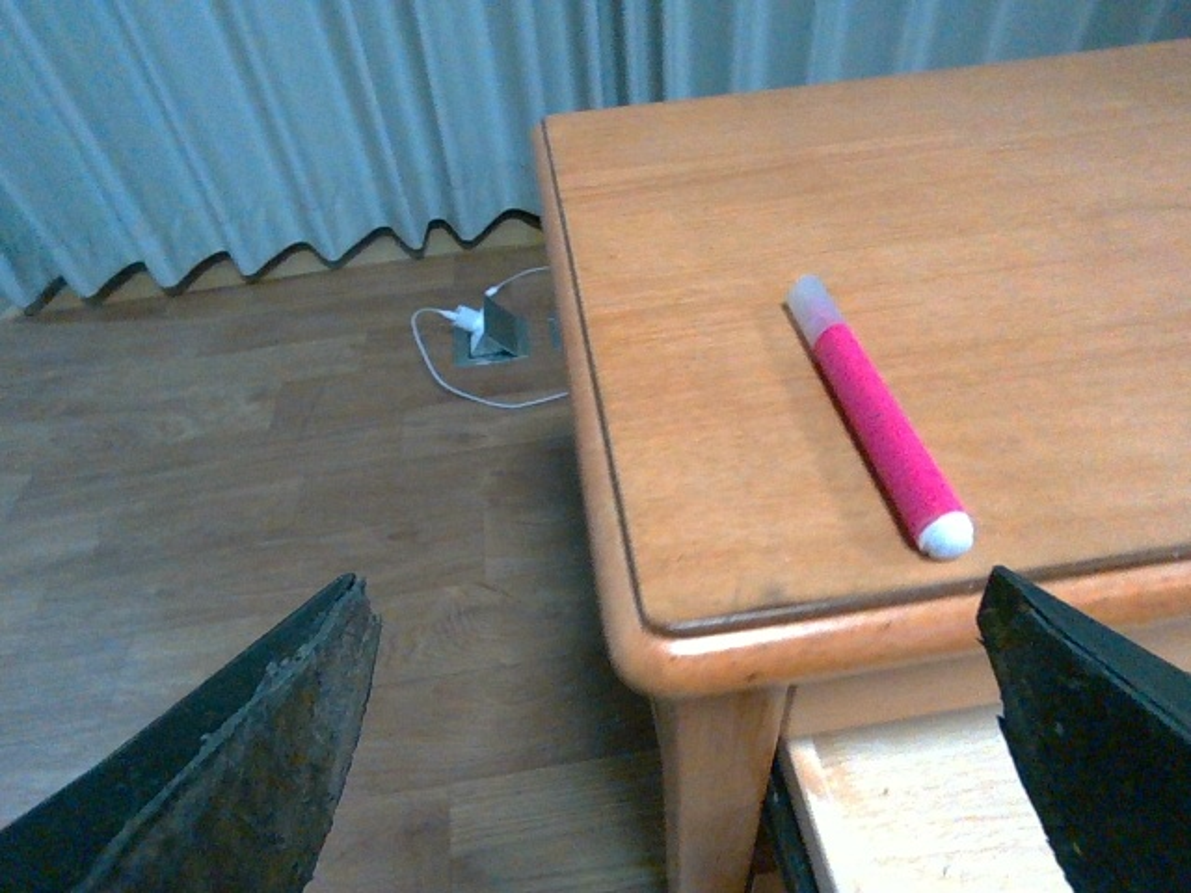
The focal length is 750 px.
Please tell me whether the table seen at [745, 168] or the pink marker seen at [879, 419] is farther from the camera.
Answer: My answer is the table.
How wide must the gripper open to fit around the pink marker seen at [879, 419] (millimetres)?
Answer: 17 mm, roughly.
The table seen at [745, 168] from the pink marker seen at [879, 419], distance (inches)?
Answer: Roughly 10.0 in.
